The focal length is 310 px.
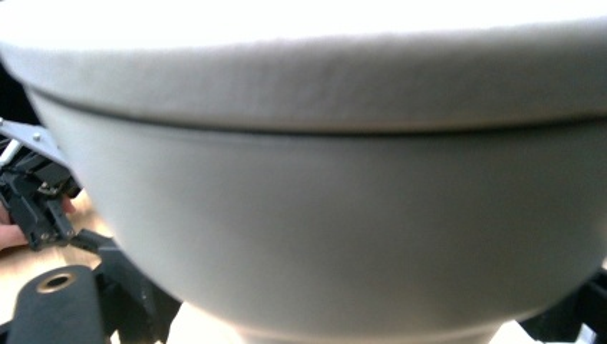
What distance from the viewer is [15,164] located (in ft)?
1.014

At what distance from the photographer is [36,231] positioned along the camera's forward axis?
1.003ft

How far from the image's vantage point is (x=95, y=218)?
1.343 feet

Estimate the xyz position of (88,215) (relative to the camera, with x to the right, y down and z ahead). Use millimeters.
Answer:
(-287, 59, 413)

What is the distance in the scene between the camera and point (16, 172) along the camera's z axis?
0.312 meters

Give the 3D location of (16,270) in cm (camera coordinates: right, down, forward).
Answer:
(-31.6, 10.9, 34.1)

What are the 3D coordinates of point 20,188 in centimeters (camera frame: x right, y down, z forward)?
(-28.5, 1.7, 31.2)

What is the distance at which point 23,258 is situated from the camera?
0.353 m

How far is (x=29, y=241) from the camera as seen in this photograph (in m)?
0.305

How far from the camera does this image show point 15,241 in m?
0.334

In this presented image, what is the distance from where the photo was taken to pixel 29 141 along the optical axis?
0.984 ft

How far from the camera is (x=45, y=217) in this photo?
31.9 cm
